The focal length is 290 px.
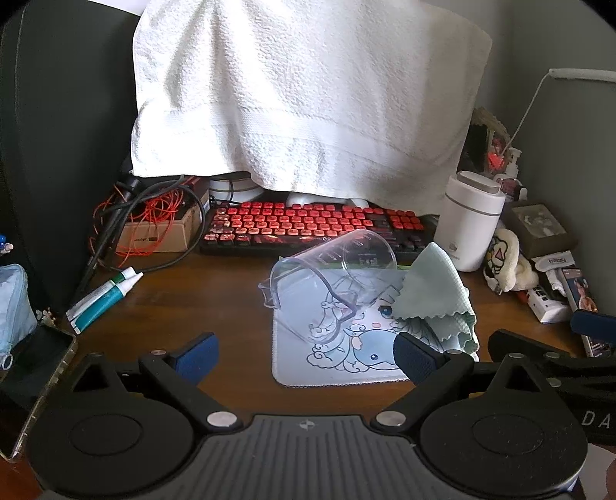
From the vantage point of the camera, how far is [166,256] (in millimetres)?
373

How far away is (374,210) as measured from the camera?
0.471 m

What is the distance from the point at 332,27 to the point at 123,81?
333 millimetres

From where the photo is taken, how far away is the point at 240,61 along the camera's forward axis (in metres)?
0.318

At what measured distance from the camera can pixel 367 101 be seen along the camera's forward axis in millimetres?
407

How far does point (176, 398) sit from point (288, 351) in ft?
0.648

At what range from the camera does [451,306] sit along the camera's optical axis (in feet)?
0.842

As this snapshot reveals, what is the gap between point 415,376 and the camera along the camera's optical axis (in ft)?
0.375

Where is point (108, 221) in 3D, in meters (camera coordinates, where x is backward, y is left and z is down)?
(-0.315, 0.272, -0.062)

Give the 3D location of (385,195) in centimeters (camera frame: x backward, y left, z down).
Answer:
(-51.8, -14.6, -13.7)

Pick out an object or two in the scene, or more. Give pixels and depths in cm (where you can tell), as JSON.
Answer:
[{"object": "white towel", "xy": [300, 95], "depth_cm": 37.2}, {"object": "brown wooden desk", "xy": [200, 303], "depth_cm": 30.5}, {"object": "clear plastic measuring cup", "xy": [327, 284]}, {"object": "red-and-black keyboard", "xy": [308, 226], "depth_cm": 41.5}]

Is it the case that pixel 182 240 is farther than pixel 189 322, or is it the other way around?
pixel 182 240

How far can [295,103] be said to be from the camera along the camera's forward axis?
1.238 feet

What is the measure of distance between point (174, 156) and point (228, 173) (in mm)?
132

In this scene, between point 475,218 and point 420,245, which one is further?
point 420,245

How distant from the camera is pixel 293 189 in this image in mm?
449

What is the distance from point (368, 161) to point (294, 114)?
16.2 centimetres

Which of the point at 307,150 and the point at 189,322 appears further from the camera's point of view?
the point at 307,150
